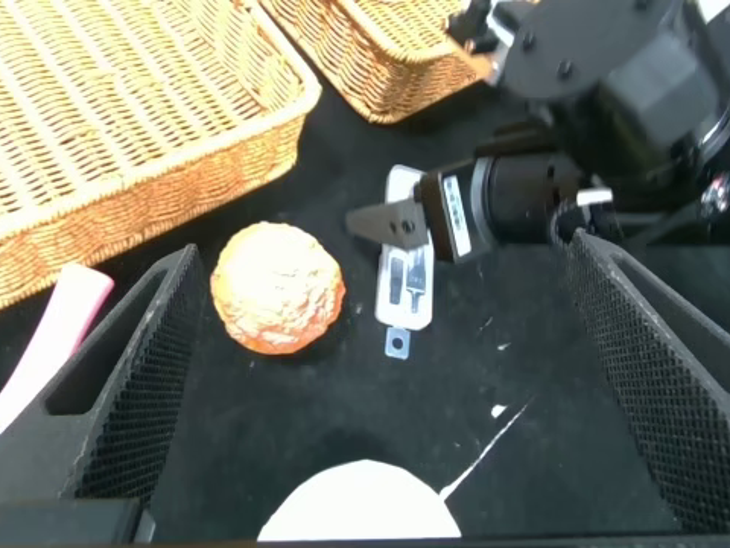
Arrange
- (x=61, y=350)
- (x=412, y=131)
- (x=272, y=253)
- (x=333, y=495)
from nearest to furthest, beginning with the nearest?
(x=61, y=350), (x=333, y=495), (x=272, y=253), (x=412, y=131)

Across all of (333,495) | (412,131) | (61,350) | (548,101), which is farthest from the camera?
(412,131)

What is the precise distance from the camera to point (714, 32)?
0.194 metres

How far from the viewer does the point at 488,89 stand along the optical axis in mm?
471

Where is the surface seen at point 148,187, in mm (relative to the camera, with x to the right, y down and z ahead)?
(-116, -46, 257)

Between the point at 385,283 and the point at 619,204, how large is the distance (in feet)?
0.499

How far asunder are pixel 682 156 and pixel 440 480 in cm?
20.5

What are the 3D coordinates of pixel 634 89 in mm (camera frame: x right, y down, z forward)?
(84, -58, 156)

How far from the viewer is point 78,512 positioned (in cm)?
5.9

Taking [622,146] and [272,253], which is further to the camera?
[272,253]

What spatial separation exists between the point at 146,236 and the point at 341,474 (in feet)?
0.585

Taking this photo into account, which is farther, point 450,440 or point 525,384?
point 525,384

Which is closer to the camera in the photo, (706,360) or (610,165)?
(706,360)

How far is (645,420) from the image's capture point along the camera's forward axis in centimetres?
9.8

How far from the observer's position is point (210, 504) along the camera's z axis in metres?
0.242

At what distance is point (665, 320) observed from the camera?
9.7 centimetres

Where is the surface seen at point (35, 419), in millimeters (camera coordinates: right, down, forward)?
(-49, 22, 71)

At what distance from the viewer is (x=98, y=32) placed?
0.342 metres

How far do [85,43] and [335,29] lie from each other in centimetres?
17.8

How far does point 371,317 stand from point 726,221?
0.191m

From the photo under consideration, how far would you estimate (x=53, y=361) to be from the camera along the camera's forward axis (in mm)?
201

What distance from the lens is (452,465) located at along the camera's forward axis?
0.954 feet
